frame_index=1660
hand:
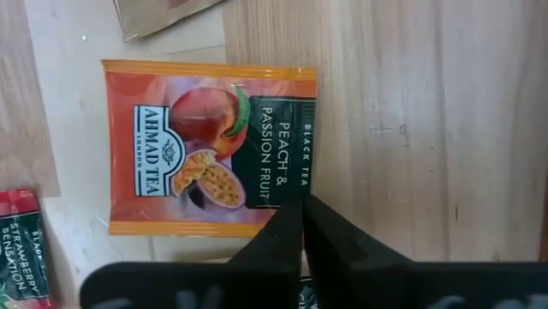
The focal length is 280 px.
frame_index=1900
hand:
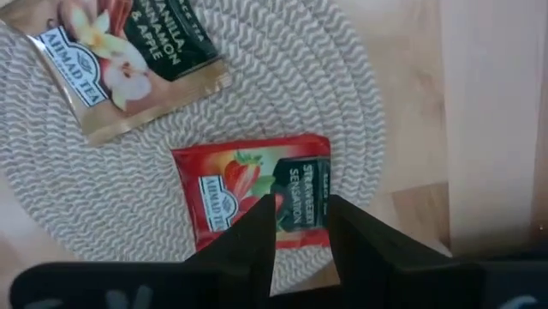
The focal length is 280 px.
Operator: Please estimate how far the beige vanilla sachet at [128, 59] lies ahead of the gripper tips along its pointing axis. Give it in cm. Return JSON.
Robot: {"answer_cm": 3.4}
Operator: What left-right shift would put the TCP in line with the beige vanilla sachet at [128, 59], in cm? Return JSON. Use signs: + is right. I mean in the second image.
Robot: {"right_cm": -7.6}
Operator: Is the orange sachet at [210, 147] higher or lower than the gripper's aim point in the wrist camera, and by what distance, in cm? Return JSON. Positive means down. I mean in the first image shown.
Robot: {"down_cm": -2.4}
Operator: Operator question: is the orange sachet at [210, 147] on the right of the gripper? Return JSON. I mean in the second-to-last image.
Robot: {"answer": false}
